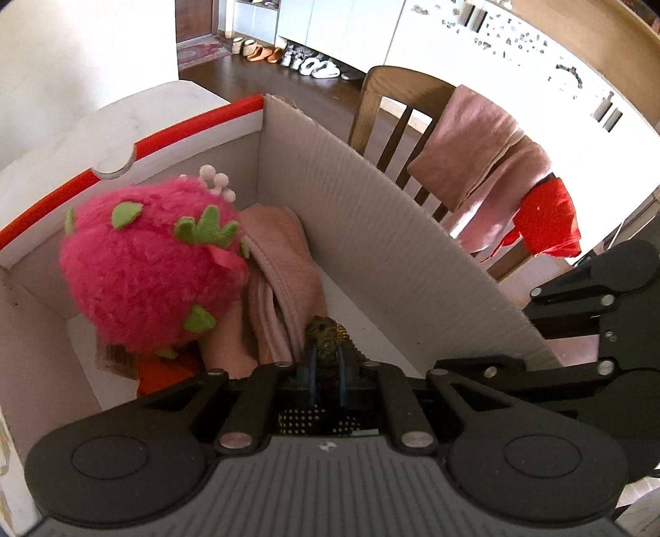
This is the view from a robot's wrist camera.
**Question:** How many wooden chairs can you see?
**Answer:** There is one wooden chair.

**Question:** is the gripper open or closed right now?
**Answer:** looks closed on something dark

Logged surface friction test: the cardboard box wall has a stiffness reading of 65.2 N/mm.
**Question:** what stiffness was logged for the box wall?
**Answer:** The box wall's logged stiffness is 65.2 N/mm.

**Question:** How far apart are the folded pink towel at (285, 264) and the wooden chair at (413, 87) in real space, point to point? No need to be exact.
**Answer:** 48 centimetres

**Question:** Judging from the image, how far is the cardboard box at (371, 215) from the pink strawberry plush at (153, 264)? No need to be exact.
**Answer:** 11 centimetres

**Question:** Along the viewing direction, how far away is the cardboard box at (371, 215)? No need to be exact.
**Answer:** 17 centimetres

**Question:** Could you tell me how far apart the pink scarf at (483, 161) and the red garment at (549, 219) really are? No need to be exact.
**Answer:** 14 centimetres

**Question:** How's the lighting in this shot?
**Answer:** bright indoor light

